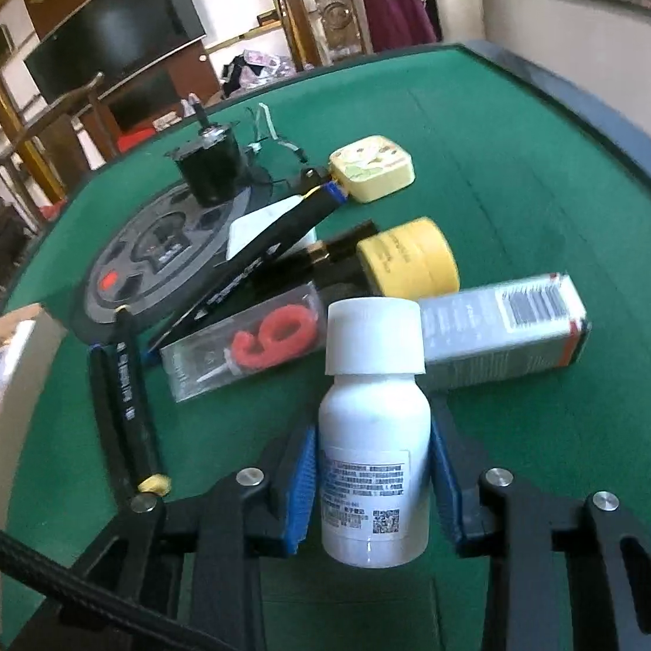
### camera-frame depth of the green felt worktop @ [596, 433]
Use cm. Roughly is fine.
12 cm

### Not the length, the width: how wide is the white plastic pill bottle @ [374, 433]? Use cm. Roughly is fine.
3 cm

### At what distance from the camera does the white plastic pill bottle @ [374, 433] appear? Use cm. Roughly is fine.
9 cm

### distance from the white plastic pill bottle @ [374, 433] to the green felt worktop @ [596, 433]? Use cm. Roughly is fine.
9 cm

